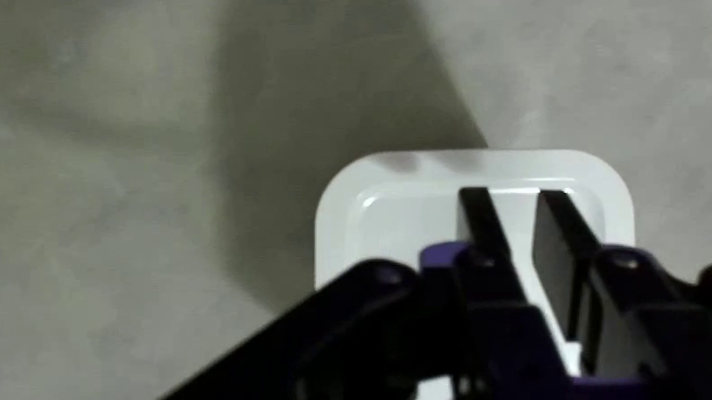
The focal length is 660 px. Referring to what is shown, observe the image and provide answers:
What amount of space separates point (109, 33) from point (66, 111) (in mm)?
49

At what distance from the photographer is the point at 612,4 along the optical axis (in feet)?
1.19

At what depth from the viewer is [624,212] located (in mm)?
209

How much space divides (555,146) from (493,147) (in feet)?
0.12

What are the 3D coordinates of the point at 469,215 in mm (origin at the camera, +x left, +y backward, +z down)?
(-27, -154, 4)

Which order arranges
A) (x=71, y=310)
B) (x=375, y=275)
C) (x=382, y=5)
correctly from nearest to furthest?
1. (x=375, y=275)
2. (x=382, y=5)
3. (x=71, y=310)

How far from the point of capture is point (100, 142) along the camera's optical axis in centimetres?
37.6

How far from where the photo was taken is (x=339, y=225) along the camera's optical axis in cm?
21.1

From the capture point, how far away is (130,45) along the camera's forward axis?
0.37 m

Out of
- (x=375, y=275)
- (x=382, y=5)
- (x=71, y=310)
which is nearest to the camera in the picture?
(x=375, y=275)

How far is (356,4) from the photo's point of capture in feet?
1.20

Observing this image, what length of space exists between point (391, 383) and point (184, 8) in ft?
0.97

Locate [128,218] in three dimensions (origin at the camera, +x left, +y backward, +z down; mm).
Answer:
(127, -381, 10)

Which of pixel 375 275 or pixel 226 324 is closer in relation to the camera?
pixel 375 275

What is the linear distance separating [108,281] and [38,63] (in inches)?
4.99

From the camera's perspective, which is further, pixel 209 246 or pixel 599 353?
pixel 209 246

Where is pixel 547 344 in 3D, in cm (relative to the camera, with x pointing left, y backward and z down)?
(-2.8, -9.4, 2.1)

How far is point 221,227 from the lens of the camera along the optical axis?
0.38 meters

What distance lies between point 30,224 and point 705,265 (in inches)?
15.33

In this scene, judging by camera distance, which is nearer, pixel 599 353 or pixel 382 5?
pixel 599 353

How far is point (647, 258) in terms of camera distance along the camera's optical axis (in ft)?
0.42

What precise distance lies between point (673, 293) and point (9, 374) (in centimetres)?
38.2

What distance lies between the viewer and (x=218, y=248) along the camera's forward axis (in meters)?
0.38
